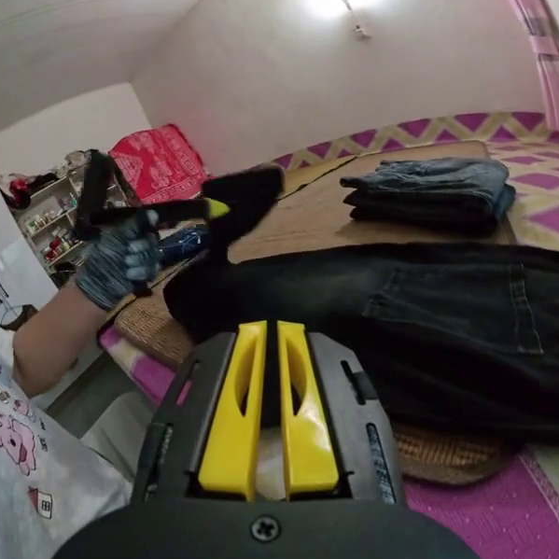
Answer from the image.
Along the viewing direction, how far away is the spot at pixel (493,309)? Use a full sentence. Answer: The distance between the lens and the spot at pixel (493,309) is 0.23 meters.
Compute the depth of the spot at pixel (497,407) in camera coordinates. Use a full sentence. Answer: From where the picture was taken, the spot at pixel (497,407) is about 0.14 meters away.
Is the spot at pixel (89,375) set back farther from the camera than the spot at pixel (220,146)? True or false? Answer: false
Estimate depth: the spot at pixel (450,420). Use a full sentence. Answer: In camera coordinates, the spot at pixel (450,420) has a depth of 0.16 meters.
Estimate how far from the lens the spot at pixel (216,95) is. Use a full sentence. Answer: Seen from the camera, the spot at pixel (216,95) lies at a depth of 2.43 meters.
Estimate the real-world distance between the spot at pixel (497,407) and the spot at pixel (450,420). Use a full sentence. Answer: Taking depth into account, the spot at pixel (497,407) and the spot at pixel (450,420) are 0.04 meters apart.
Camera-to-spot at pixel (334,174) range? Use a full sentence. Answer: From the viewpoint of this photo, the spot at pixel (334,174) is 1.43 meters away.
